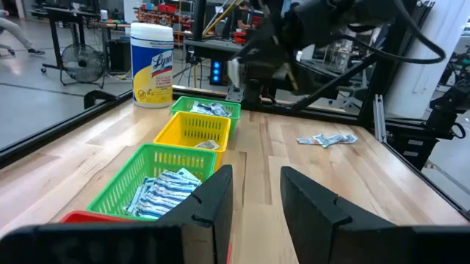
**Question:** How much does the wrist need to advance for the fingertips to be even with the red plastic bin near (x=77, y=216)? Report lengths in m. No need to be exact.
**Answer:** Approximately 0.09 metres.

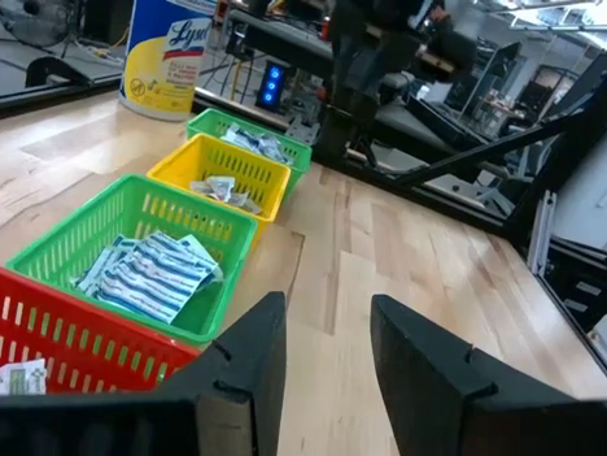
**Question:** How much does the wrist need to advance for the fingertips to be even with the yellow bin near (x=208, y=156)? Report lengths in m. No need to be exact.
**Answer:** Approximately 0.40 metres.

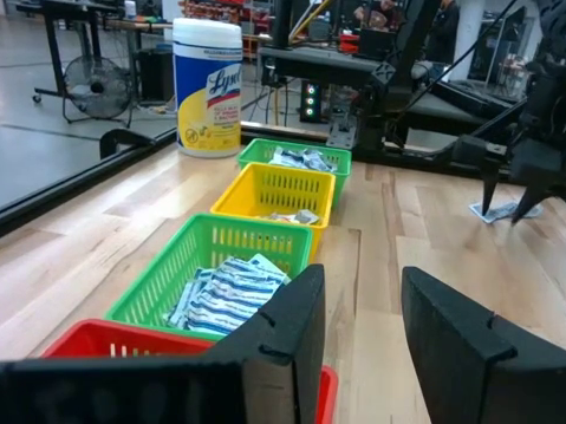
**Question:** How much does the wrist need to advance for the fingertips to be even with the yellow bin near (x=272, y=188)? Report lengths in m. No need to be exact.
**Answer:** Approximately 0.40 metres.

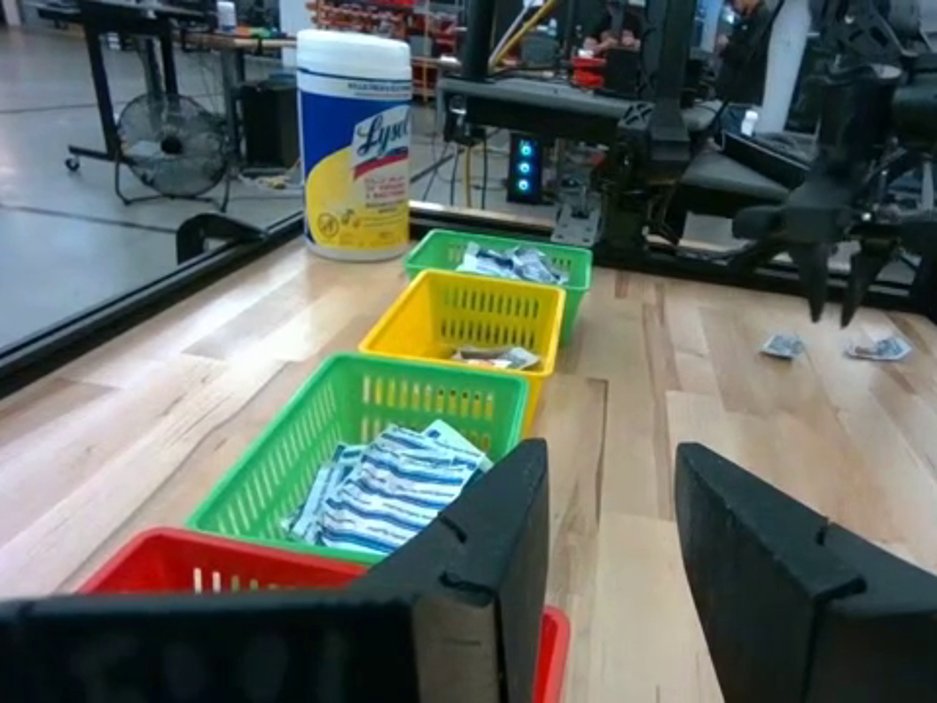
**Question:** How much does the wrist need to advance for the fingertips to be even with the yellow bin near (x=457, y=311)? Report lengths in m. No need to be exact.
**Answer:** Approximately 0.40 metres.

